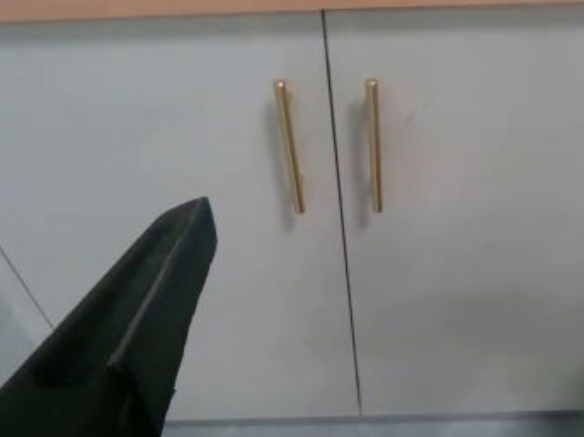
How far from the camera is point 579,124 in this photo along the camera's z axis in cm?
50.4

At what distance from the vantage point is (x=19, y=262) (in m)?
0.711

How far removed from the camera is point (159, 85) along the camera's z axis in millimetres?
530

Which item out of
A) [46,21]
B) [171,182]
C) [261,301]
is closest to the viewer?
[46,21]

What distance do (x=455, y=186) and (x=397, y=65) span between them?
0.496 ft

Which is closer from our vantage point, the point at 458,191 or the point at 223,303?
the point at 458,191

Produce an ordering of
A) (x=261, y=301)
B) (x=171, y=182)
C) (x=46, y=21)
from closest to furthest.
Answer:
(x=46, y=21), (x=171, y=182), (x=261, y=301)

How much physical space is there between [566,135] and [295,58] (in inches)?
10.62

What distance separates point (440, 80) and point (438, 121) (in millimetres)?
43

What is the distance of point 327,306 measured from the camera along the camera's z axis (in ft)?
2.327

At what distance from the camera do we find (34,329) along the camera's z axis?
2.612 ft

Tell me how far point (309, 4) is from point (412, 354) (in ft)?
1.646

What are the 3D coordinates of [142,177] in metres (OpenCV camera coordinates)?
(-0.152, -0.041, 0.603)

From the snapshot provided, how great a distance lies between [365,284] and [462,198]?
17.1 cm

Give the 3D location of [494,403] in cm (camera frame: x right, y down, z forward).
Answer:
(31.8, 29.5, 83.0)

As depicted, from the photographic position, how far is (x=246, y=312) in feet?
2.393

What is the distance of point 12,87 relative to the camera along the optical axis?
550mm

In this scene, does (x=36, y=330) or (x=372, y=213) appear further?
(x=36, y=330)

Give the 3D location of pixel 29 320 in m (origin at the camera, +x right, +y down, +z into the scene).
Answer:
(-0.341, 0.136, 0.782)

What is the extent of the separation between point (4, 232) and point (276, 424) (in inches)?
21.94

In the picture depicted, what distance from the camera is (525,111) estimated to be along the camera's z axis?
50.1 cm

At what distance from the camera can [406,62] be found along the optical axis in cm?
48.4

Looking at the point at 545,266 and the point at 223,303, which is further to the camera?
the point at 223,303
